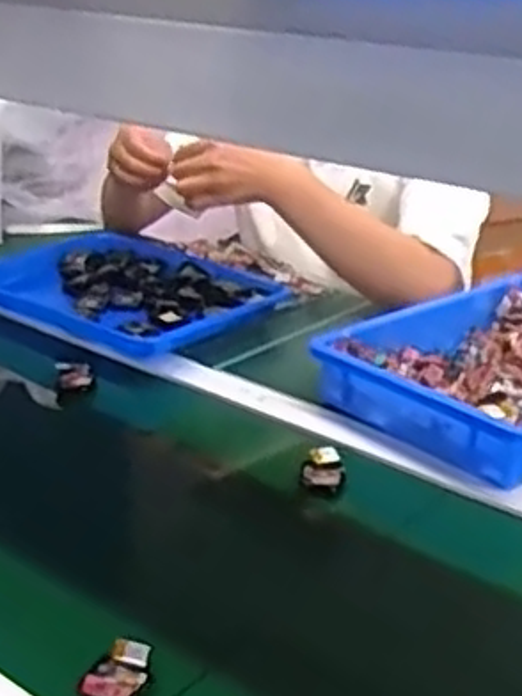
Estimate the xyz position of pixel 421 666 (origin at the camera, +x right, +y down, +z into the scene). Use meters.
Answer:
(0.200, 0.396, 1.272)

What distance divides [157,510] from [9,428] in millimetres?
466

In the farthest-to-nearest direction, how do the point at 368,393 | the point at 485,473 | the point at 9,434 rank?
the point at 9,434 > the point at 368,393 > the point at 485,473

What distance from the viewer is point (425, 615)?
4.149ft

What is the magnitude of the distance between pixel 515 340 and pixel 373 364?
0.15 metres

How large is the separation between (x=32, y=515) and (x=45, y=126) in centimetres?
100.1

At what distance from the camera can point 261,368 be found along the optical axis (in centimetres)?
115.0

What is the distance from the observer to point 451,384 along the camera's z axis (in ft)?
3.17

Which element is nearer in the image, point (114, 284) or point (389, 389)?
point (389, 389)

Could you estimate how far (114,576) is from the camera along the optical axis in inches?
91.93

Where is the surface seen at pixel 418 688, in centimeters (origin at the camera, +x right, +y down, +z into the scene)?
(19.8, 42.5, 127.8)

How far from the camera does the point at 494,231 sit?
8.573ft

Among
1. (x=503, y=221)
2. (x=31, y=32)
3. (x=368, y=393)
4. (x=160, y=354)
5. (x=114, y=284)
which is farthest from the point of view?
(x=503, y=221)

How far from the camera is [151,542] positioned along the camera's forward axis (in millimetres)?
2307

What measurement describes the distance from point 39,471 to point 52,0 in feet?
5.64

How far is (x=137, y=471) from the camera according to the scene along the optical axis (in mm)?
2144

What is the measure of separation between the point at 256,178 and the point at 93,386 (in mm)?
274

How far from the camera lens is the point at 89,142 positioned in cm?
147.6

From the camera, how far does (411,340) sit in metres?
1.03

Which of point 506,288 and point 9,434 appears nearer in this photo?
point 506,288

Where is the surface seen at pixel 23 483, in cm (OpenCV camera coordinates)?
(-47.2, 26.9, 202.7)

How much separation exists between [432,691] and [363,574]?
0.552 feet

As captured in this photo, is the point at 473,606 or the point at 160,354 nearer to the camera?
the point at 160,354
